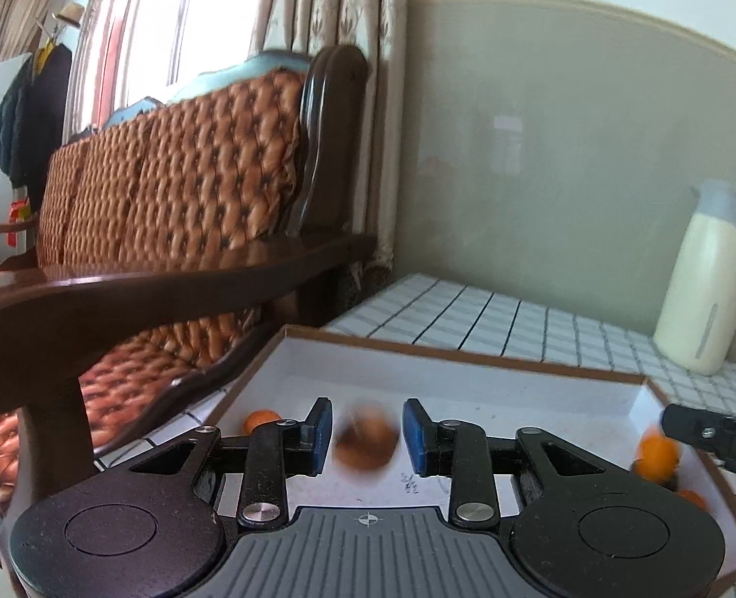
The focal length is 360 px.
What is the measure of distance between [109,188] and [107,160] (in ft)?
0.39

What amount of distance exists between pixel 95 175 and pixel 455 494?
4.000 feet

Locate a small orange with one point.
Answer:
(262, 419)

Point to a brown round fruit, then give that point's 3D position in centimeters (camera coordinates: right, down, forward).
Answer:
(367, 443), at (0.0, 5.4, 13.0)

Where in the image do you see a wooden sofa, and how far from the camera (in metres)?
(174,202), 0.617 metres

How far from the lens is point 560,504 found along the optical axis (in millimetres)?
55

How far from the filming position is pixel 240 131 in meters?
0.55

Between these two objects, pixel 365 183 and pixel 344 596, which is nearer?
pixel 344 596

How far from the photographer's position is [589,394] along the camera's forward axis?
26.3 cm

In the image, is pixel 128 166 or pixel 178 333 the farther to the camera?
pixel 128 166

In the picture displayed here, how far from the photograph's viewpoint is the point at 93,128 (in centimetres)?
99.1

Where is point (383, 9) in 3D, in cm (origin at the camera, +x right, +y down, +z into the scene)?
(2.7, -53.2, 51.2)

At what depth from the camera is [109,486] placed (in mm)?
55

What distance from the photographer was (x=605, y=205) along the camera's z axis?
48.9 centimetres

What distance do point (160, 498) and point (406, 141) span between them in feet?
2.17

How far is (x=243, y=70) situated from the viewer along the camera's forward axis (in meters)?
0.60

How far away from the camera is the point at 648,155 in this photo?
42.7cm

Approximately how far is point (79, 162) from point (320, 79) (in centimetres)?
107.1

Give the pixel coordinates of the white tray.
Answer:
(466, 351)

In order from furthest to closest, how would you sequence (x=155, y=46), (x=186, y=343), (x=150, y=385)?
(x=155, y=46) > (x=186, y=343) > (x=150, y=385)

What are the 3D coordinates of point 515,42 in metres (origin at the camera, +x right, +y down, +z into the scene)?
(0.253, -0.451, 0.478)
